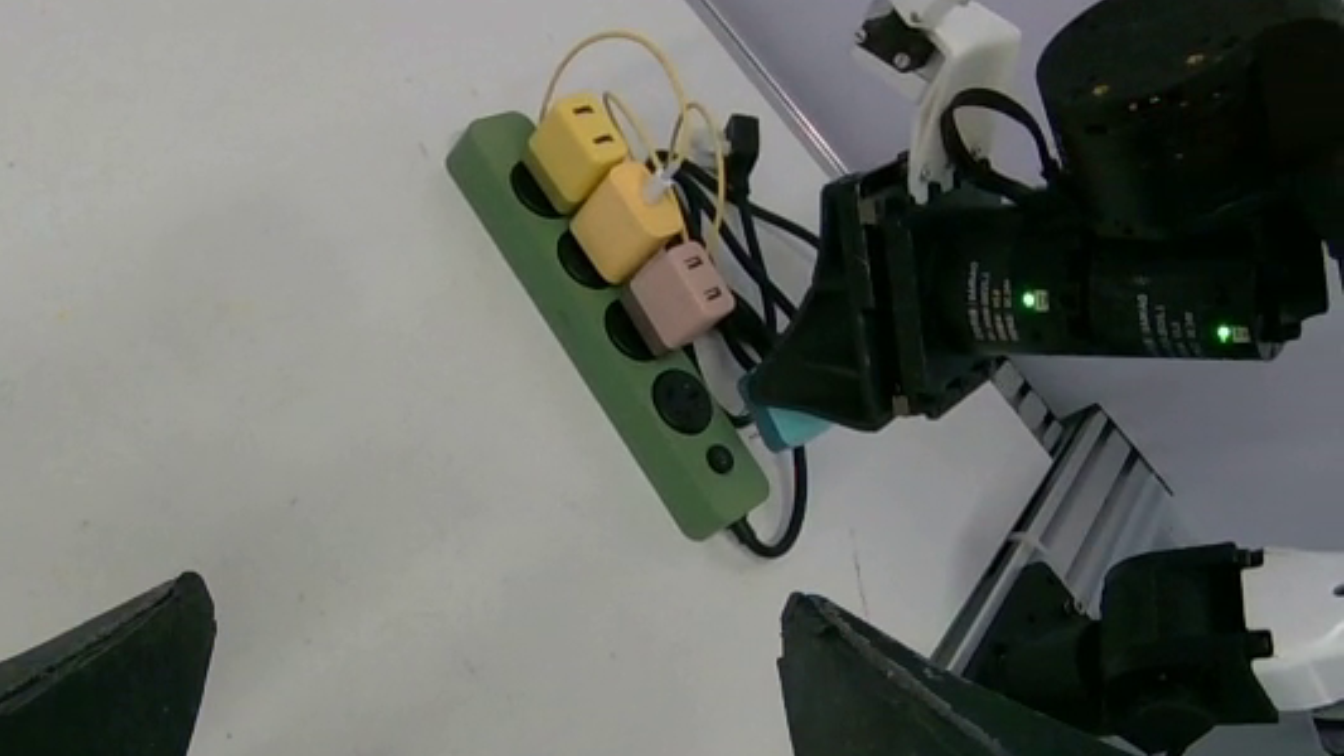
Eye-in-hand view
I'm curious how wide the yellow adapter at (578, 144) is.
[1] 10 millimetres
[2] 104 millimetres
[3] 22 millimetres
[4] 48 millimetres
[4]
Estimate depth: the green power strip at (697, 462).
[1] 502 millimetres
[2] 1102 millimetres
[1]
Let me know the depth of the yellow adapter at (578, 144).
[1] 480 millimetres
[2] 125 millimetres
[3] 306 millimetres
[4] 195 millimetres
[1]
